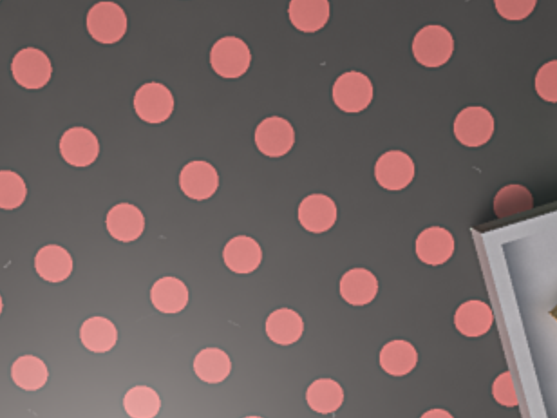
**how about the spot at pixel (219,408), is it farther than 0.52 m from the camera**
No

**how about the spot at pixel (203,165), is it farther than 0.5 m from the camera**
No

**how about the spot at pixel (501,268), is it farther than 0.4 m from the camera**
No

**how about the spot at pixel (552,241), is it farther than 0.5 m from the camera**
No

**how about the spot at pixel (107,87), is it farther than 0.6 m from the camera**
No

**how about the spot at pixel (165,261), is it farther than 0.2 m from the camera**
Yes

